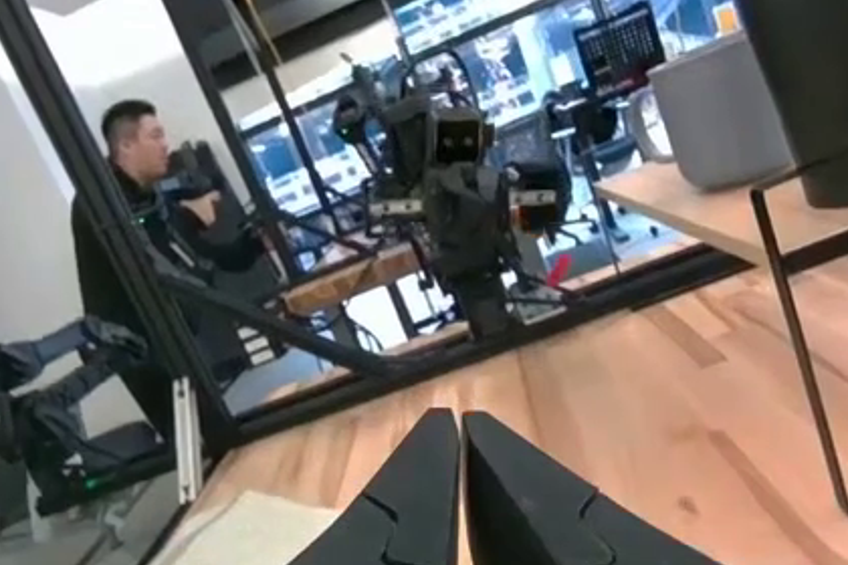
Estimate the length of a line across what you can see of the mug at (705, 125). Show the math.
Actual span ≈ 9.1 cm
Opposite edges: (678, 57), (730, 186)
Span in the image = √((730 − 678)² + (186 − 57)²) = 139 px
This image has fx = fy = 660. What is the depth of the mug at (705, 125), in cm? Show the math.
Distance from the camera = focal length × actual span / span in the image = 660 × 9.1 / 139 = 43.2 cm
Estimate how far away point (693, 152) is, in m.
0.444
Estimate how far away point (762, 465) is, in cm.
39.7
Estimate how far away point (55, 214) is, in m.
4.035
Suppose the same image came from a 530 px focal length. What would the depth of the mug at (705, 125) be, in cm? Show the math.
Distance from the camera = focal length × actual span / span in the image = 530 × 9.1 / 139 = 34.7 cm
